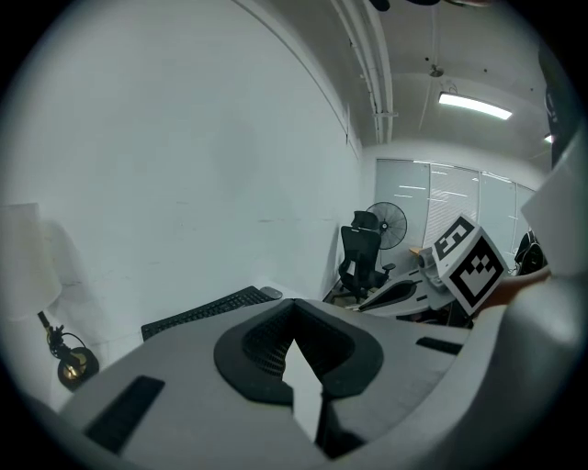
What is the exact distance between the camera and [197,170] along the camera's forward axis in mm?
346

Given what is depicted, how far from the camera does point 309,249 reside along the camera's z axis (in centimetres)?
101.7

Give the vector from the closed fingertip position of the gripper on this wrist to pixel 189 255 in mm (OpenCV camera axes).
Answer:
(-319, 19, 254)

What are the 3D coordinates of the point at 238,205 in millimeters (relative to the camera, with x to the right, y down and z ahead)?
(-197, -99, 488)

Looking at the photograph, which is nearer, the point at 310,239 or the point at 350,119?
the point at 310,239

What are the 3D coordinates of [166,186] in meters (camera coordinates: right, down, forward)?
(-0.332, -0.120, 0.284)

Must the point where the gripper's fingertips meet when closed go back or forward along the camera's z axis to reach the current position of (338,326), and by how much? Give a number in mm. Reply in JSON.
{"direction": "back", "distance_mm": 48}

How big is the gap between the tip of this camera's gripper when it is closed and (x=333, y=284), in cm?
196.7

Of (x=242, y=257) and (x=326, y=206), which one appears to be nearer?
(x=242, y=257)

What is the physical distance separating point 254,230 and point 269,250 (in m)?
0.142

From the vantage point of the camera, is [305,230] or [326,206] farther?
[326,206]

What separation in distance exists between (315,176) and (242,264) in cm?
76.8

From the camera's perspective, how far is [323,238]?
124.1 centimetres

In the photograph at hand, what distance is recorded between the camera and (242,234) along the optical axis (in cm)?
52.0

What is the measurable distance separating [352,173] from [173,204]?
6.969 feet

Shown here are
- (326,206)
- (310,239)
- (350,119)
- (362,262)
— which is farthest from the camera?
(350,119)

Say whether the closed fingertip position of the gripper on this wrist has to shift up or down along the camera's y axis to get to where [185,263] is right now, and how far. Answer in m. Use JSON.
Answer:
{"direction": "down", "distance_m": 0.044}

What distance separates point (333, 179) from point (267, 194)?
89.6cm

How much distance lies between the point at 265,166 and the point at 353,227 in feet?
3.860

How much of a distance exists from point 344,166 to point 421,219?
189.5cm

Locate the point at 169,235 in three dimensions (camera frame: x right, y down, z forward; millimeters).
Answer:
(-338, 10, 310)

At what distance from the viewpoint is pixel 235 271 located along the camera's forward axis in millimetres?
514

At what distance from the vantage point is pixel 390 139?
80.07 inches

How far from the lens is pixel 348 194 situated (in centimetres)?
179.0

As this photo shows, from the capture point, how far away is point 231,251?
488 mm

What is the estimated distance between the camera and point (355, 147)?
1889 mm

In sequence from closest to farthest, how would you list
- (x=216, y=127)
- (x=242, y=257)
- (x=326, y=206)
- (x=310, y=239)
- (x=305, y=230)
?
(x=216, y=127), (x=242, y=257), (x=305, y=230), (x=310, y=239), (x=326, y=206)
